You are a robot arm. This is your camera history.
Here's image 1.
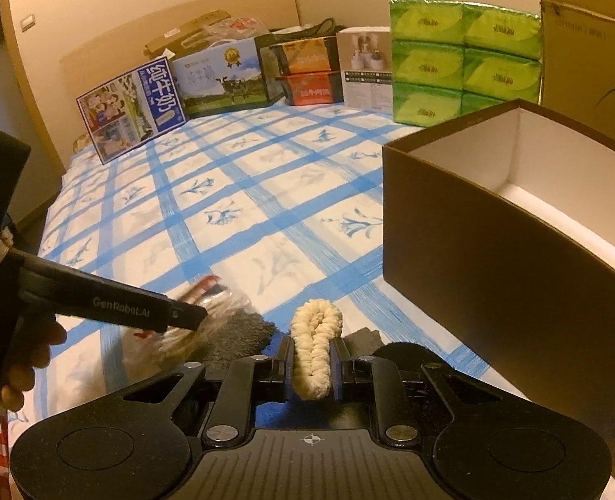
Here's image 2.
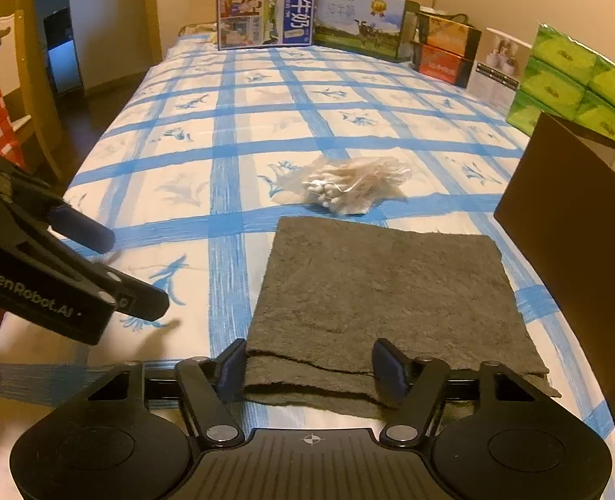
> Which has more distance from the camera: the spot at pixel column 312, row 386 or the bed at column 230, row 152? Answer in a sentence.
The bed at column 230, row 152 is the more distant one.
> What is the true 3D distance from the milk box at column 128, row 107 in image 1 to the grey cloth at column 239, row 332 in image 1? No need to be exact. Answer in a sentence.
My estimate is 0.79 m.
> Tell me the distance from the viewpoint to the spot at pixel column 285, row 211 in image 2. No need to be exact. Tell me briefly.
Approximately 0.24 m.
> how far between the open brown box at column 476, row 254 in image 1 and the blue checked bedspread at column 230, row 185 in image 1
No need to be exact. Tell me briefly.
Just about 0.35 m.
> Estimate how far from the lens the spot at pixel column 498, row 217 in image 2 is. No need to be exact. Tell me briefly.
Maybe 0.25 m.
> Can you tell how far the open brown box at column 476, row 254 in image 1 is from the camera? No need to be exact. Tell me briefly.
Looks like 0.15 m.
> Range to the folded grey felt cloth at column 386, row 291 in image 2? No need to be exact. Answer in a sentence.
It's roughly 0.18 m from the lens.
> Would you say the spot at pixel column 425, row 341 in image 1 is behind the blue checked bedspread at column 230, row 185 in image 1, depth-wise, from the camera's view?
no
